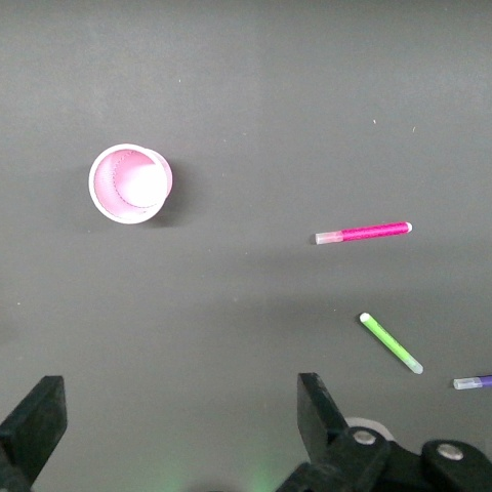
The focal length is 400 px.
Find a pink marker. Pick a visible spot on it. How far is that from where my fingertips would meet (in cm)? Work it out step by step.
Where the fingertips would meet: pixel (183, 400), depth: about 16.4 cm
Pink marker: pixel (402, 228), depth: about 55.5 cm
Forward = object depth - fingertip depth = 55.5 - 16.4 = 39.1 cm
Right of the fingertips: about 28.3 cm
Down from the fingertips: about -9.4 cm
Total distance = sqrt(forward^2 + right^2 + down^2) = sqrt(39.1^2 + 28.3^2 + (-9.4)^2) = 49.2 cm
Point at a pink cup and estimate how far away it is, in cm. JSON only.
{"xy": [130, 178], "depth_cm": 54.3}
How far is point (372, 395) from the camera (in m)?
0.624
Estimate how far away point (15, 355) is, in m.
0.614
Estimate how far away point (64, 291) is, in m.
0.588
